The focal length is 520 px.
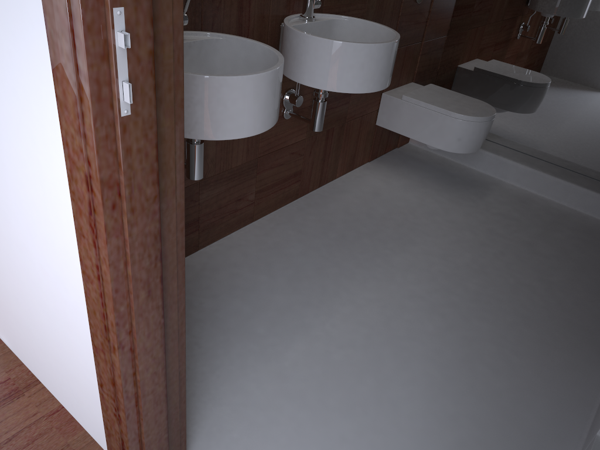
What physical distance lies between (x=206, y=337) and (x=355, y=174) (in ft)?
4.64

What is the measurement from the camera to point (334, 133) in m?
2.53

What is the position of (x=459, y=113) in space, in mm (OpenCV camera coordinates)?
(770, -540, 2516)

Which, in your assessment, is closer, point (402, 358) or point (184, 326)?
point (184, 326)

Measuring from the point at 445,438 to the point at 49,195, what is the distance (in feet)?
4.02

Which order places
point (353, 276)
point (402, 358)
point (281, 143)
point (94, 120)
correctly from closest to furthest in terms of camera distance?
point (94, 120) < point (402, 358) < point (353, 276) < point (281, 143)

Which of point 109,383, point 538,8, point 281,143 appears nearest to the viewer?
point 109,383

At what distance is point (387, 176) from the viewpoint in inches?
112

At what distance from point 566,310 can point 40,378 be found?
1.87 meters

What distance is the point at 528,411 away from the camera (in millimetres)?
1606

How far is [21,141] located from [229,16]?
3.09ft

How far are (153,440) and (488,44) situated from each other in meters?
2.69

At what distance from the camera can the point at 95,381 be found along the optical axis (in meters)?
1.19

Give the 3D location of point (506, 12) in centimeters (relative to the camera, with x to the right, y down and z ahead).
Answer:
(110, -114, 278)

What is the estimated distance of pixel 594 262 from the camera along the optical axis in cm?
236

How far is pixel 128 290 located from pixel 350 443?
87 centimetres

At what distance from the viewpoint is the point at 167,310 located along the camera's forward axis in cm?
99

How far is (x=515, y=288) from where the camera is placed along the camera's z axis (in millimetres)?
2122

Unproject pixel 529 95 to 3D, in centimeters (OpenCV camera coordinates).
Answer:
(126, -71, 286)

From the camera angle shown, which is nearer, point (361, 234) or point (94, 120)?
point (94, 120)

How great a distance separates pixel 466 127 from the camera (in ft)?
8.29

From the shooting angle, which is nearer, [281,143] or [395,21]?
[281,143]

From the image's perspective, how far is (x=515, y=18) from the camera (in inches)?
109
